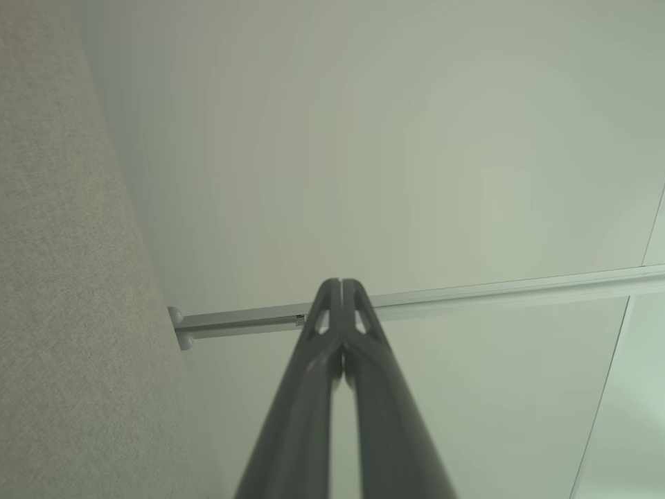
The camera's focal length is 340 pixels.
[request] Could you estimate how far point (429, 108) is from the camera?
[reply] roughly 601 mm
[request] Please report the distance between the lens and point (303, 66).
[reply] roughly 569 mm
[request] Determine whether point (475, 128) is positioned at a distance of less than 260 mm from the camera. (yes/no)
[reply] no
